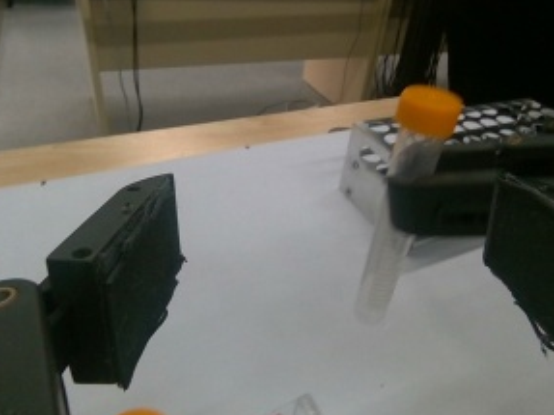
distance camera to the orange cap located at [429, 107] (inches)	5.5
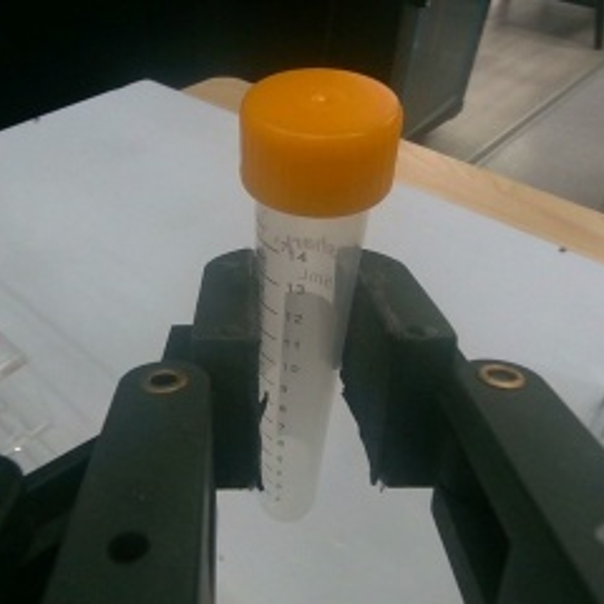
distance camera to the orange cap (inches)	2.4
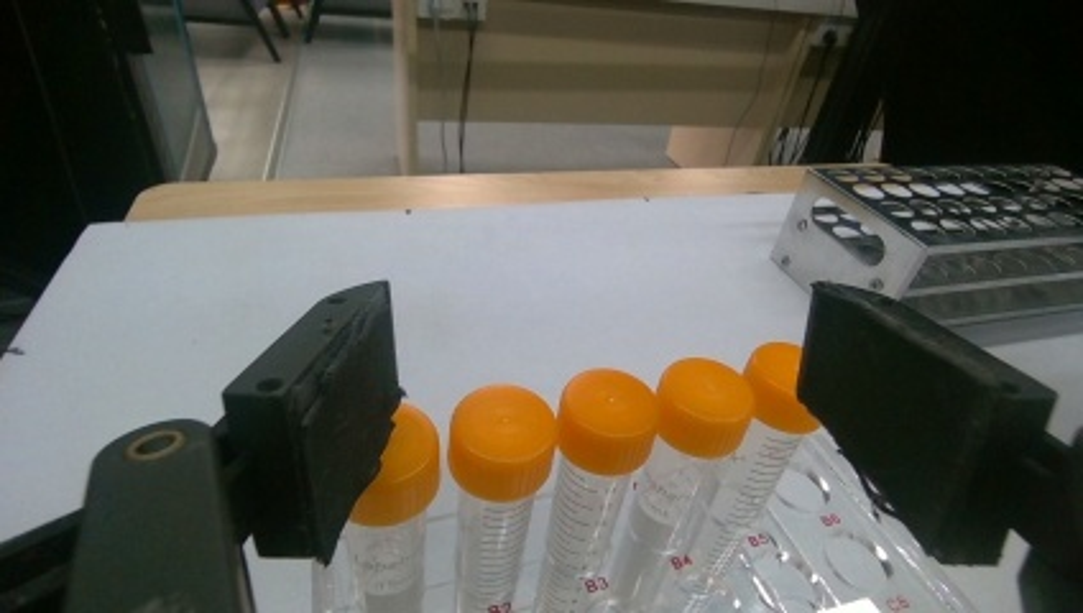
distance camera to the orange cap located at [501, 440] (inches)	4.0
